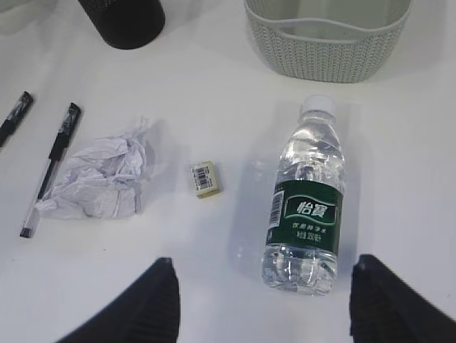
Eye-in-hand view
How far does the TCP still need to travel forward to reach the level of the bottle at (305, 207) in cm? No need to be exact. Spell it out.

Eighteen centimetres

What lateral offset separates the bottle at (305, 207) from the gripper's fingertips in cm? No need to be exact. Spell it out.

Right four centimetres

